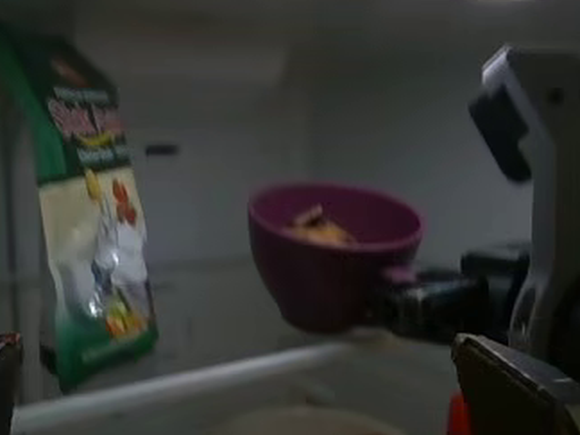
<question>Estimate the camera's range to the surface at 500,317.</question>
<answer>about 28.0 centimeters</answer>
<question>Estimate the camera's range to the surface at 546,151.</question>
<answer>about 24.7 centimeters</answer>
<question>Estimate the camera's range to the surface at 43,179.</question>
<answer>about 30.9 centimeters</answer>
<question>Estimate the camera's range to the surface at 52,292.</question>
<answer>about 29.3 centimeters</answer>
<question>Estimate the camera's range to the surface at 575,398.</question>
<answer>about 8.2 centimeters</answer>
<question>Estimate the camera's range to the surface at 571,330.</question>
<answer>about 23.5 centimeters</answer>
